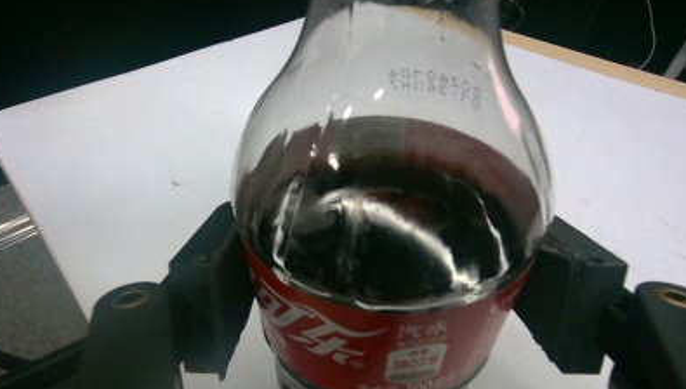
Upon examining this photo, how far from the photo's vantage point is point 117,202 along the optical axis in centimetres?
25.8

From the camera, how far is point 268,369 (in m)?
0.178

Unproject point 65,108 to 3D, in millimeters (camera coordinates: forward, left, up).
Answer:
(342, 254, 79)

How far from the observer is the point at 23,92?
66.9 cm

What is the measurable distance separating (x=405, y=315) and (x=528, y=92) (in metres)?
0.376

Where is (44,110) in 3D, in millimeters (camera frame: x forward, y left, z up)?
(340, 272, 77)

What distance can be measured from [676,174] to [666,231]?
72 mm

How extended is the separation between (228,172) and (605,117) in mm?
334

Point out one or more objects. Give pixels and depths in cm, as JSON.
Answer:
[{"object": "cola bottle", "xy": [391, 242], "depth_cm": 6.7}]

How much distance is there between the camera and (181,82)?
14.96 inches

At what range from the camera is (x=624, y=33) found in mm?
1394

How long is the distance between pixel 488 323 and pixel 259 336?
144mm

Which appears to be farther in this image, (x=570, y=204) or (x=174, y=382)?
(x=570, y=204)

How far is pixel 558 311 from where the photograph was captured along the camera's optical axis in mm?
78

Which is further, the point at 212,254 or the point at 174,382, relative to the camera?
the point at 212,254

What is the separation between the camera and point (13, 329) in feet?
2.551

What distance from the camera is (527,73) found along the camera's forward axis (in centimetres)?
40.2

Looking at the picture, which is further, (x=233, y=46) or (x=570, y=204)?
(x=233, y=46)
